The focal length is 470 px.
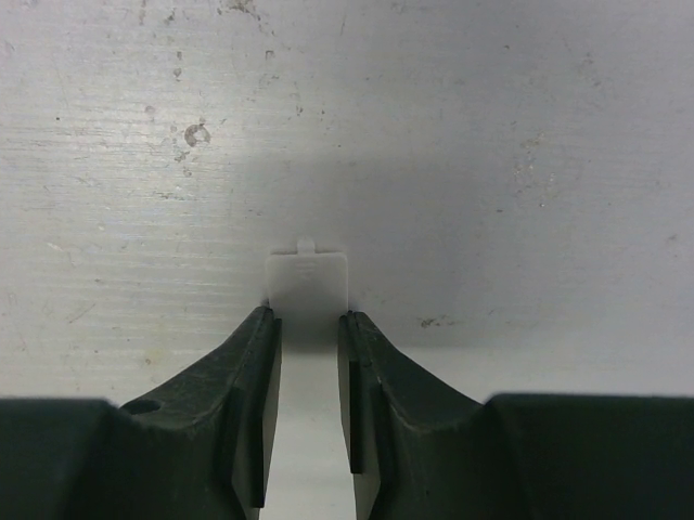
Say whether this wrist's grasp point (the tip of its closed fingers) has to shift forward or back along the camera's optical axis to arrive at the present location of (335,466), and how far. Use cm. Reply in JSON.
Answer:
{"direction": "forward", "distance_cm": 4.0}

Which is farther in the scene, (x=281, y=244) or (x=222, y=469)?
(x=281, y=244)

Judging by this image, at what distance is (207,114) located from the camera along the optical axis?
11.6cm

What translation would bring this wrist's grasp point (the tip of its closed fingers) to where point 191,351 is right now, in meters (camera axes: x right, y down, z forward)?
(-0.040, 0.013, 0.006)

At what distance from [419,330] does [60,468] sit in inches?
5.18

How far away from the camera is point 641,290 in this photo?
0.149 metres

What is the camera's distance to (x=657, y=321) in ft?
0.511

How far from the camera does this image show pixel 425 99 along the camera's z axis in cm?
11.7

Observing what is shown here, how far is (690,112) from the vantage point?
0.121m

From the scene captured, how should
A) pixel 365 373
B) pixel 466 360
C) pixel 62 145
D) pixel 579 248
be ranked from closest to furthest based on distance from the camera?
pixel 365 373
pixel 62 145
pixel 579 248
pixel 466 360

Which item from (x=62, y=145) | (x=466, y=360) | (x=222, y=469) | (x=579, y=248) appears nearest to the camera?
(x=222, y=469)

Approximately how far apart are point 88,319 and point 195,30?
0.096 meters

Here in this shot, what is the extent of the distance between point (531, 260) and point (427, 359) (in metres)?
0.047

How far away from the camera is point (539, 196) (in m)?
0.131

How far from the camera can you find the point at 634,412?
0.035 meters

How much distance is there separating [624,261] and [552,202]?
32 millimetres

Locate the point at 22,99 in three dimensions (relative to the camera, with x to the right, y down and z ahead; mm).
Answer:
(-81, -40, 111)

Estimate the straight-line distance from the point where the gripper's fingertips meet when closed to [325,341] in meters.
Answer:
0.013

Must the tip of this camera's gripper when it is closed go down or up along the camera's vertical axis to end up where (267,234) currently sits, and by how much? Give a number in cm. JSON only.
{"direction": "up", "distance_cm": 2.5}

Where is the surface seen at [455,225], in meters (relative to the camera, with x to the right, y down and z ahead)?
(0.030, -0.010, 0.135)

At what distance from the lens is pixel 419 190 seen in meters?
0.129

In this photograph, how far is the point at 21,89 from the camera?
110 millimetres

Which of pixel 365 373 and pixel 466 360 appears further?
pixel 466 360

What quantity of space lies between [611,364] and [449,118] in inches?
4.17

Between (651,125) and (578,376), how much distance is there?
87mm

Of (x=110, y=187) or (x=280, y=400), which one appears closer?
(x=110, y=187)

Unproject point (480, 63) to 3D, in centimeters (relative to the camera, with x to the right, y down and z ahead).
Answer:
(3.2, -4.7, 11.3)
